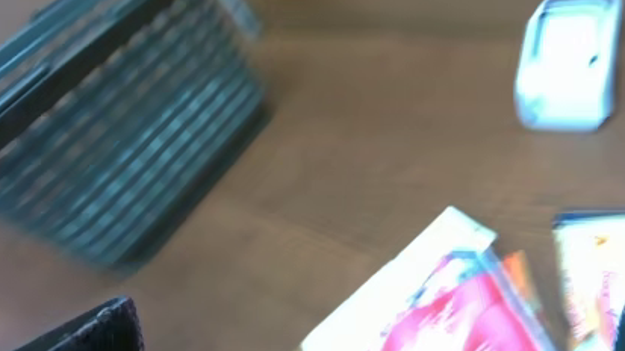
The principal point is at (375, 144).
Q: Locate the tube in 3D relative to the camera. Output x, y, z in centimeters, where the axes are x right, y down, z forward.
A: (1.8, 13.2, 44.2)
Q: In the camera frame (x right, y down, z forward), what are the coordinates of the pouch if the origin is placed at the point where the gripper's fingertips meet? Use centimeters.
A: (6.2, 9.4, 25.0)
